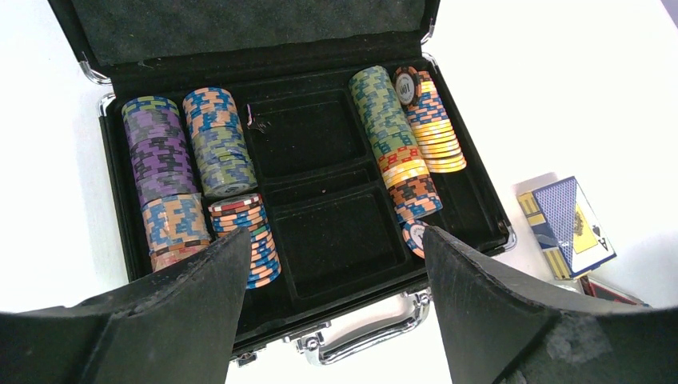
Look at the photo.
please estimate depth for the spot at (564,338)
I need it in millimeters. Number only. 57
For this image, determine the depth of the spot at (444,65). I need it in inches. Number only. 15.5
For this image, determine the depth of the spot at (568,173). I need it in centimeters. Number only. 39.0
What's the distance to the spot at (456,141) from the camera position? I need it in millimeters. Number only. 313
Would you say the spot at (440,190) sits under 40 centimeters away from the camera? yes
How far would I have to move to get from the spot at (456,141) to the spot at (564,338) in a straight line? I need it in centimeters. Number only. 27.4
